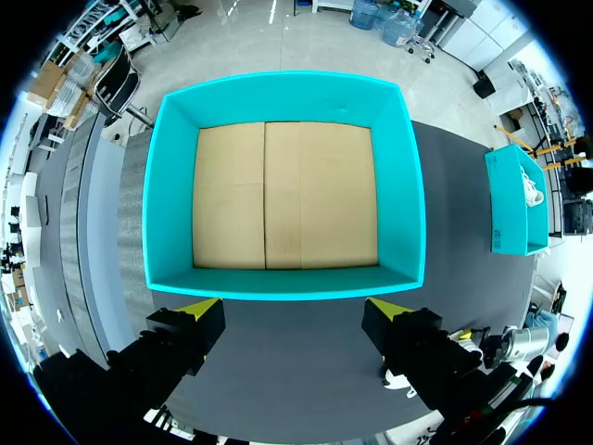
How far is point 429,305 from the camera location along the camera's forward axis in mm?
350

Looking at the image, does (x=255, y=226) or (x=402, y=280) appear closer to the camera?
(x=402, y=280)

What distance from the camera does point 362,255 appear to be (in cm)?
34.7

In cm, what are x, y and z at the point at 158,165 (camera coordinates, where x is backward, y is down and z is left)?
(-23.1, -9.2, 20.4)

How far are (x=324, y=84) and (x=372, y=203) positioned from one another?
0.746 ft

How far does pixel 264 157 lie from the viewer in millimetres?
344

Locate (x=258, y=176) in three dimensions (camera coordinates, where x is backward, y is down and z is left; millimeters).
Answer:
(-342, -91, 67)

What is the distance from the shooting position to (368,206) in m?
0.35

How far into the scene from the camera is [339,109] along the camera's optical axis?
300 millimetres

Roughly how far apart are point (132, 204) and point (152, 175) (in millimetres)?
223

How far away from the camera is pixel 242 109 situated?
0.29 meters

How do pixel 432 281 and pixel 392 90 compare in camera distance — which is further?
pixel 432 281

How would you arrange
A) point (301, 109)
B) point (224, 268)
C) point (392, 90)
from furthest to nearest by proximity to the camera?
1. point (224, 268)
2. point (301, 109)
3. point (392, 90)

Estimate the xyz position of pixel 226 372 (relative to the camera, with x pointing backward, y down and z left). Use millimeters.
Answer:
(-345, 339, 160)

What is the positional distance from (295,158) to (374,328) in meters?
0.32

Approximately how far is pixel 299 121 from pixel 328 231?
8.64 inches

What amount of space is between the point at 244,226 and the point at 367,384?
0.48m

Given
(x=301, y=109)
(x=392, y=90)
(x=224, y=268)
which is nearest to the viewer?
(x=392, y=90)

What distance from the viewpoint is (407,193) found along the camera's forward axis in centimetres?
24.2

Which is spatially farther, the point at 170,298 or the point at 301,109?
the point at 170,298

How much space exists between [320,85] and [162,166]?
268 mm

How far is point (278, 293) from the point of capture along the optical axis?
0.695ft

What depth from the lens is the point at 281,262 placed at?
1.128ft
